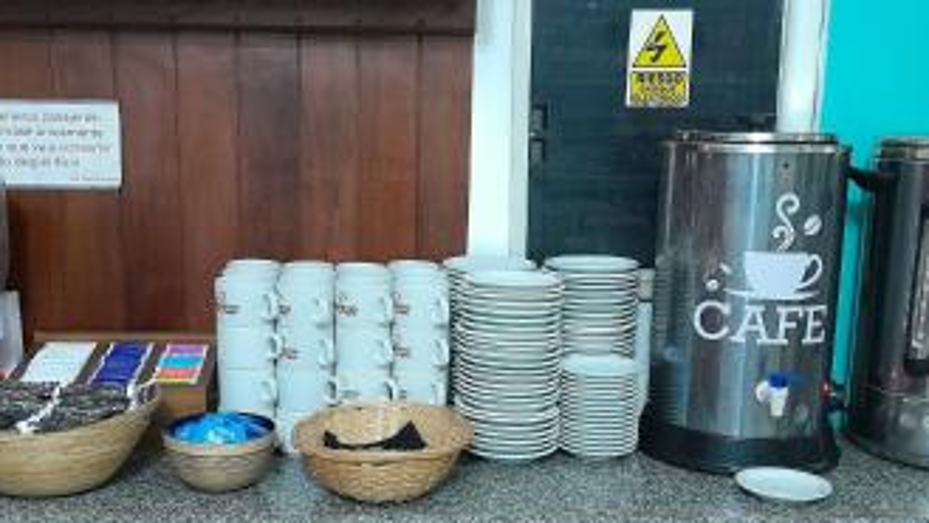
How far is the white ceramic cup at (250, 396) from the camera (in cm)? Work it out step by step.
Edge pixels: (217, 392), (276, 392)
Real span ≈ 8.8 cm
Span in the image = 276 − 217 = 59 px
Focal length ≈ 1060 px
Depth = focal length × real span ÷ span in the image = 1060 × 8.8 ÷ 59 = 158.1 cm
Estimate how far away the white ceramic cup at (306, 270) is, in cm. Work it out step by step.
Edge pixels: (280, 269), (333, 268)
Real span ≈ 8.2 cm
Span in the image = √((333 − 280)² + (269 − 268)²) = 53 px
Depth = focal length × real span ÷ span in the image = 1060 × 8.2 ÷ 53 = 164.0 cm
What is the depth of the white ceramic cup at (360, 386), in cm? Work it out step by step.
Edge pixels: (332, 387), (395, 385)
Real span ≈ 9.4 cm
Span in the image = √((395 − 332)² + (387 − 385)²) = 63 px
Depth = focal length × real span ÷ span in the image = 1060 × 9.4 ÷ 63 = 158.2 cm
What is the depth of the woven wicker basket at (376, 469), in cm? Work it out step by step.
Edge pixels: (293, 440), (472, 440)
Real span ≈ 23.4 cm
Span in the image = 472 − 293 = 179 px
Depth = focal length × real span ÷ span in the image = 1060 × 23.4 ÷ 179 = 138.6 cm
